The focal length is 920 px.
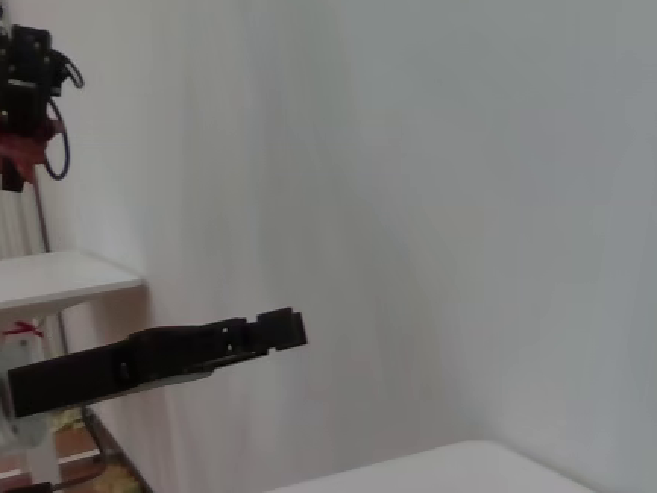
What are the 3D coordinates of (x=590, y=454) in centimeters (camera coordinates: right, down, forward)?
(21.1, 16.7, 72.5)

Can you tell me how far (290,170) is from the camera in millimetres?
1185

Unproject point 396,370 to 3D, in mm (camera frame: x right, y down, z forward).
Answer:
(75, 137, 999)

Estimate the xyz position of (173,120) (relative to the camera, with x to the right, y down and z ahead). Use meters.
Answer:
(-0.262, -0.214, 1.595)

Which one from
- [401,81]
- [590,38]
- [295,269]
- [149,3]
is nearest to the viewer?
[590,38]

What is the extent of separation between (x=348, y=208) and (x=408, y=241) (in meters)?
0.135

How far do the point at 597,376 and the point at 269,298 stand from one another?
673 mm

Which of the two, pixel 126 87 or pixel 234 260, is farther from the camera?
pixel 126 87

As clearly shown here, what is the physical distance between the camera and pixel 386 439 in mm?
1043

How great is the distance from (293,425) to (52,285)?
85.8cm

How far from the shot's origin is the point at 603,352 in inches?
27.38

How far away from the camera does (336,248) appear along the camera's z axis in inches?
43.13

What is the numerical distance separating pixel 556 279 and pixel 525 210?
2.57 inches

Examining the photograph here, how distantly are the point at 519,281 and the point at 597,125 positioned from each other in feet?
0.539

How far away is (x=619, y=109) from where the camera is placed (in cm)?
65.0

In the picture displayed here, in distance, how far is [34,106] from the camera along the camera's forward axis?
2.973 feet

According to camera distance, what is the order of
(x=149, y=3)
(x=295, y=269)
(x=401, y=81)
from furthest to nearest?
(x=149, y=3)
(x=295, y=269)
(x=401, y=81)

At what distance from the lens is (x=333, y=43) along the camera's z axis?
1032 mm

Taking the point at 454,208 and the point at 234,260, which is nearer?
the point at 454,208

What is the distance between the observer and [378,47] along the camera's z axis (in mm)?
943

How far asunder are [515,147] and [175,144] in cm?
94.4

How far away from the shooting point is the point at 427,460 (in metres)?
0.807
